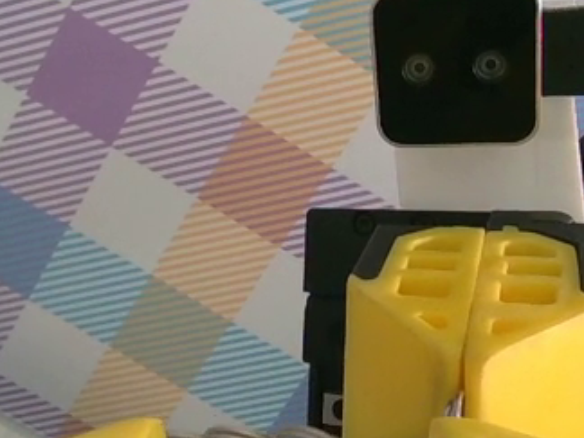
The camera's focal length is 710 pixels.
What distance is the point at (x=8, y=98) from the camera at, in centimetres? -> 62.1 cm
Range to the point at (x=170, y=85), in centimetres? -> 60.9 cm
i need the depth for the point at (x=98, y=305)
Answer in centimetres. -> 67.7 cm
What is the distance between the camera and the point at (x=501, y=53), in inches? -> 6.9 in
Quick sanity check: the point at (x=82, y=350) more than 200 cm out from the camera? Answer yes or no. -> No
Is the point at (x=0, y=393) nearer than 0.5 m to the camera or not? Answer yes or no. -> No
